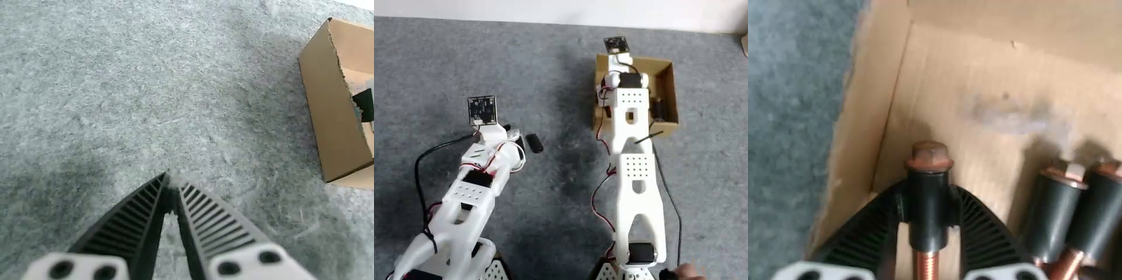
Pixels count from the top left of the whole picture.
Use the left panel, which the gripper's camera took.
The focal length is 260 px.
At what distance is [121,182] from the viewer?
18.3 cm

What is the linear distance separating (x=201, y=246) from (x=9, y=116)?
0.173 meters

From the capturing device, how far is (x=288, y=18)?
32.8 centimetres

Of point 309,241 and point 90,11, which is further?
point 90,11

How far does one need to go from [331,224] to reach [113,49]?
9.20 inches

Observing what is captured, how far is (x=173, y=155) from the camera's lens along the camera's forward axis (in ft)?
0.663

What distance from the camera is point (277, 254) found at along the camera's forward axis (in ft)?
0.247

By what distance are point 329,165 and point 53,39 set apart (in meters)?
0.259

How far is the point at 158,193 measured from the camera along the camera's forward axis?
0.115 m

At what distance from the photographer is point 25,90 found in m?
0.199

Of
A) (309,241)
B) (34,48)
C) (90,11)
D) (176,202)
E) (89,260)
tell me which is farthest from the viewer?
(90,11)

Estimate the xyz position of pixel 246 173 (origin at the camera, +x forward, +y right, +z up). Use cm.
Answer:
(21.0, 4.8, -2.7)

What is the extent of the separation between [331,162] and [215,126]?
10.1 centimetres

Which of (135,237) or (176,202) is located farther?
(176,202)

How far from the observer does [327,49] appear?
24.6cm

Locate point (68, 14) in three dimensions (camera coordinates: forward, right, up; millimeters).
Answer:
(246, -110, 116)

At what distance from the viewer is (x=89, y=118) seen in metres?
0.200

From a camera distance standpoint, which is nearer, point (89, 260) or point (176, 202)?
point (89, 260)

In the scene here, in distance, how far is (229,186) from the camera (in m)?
0.201

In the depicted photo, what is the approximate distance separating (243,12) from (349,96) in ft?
0.552

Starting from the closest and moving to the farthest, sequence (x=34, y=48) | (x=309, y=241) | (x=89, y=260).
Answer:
(x=89, y=260) < (x=309, y=241) < (x=34, y=48)

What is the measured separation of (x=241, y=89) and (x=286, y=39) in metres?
0.110

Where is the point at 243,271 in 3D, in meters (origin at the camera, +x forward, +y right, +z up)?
(0.070, 0.015, -0.035)
